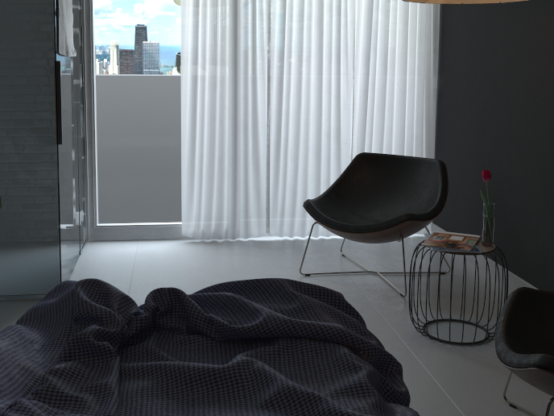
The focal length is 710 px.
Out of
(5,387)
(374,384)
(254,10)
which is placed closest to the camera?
(5,387)

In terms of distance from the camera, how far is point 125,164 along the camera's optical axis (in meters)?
5.02

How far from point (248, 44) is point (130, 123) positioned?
1.00 metres

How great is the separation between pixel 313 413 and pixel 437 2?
8.11 feet

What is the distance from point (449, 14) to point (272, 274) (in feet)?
7.16

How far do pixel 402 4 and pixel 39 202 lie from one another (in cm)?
284

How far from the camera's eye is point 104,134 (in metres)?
4.96

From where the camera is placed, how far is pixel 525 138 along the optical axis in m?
3.89

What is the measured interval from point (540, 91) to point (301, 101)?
177 cm

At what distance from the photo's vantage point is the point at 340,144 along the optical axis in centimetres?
506

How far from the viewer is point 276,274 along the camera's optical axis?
435 centimetres

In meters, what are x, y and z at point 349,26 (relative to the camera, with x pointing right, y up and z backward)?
(0.52, 1.28, -4.94)

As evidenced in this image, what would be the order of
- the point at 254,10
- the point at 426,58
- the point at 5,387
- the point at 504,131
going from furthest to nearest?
the point at 426,58 > the point at 254,10 > the point at 504,131 > the point at 5,387

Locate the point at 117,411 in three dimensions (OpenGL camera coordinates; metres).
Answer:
(-0.35, -0.45, -1.61)

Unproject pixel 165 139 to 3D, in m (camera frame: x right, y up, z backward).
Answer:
(-0.79, 0.49, -5.03)

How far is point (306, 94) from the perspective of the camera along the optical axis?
499 centimetres

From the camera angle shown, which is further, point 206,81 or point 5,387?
point 206,81

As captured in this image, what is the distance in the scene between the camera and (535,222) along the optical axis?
3831mm

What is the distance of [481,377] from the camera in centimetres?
301

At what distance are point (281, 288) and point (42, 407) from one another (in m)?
0.75

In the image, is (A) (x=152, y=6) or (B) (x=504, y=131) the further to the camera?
(A) (x=152, y=6)

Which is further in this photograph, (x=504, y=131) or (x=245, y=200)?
(x=245, y=200)

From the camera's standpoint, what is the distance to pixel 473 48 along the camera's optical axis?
177 inches
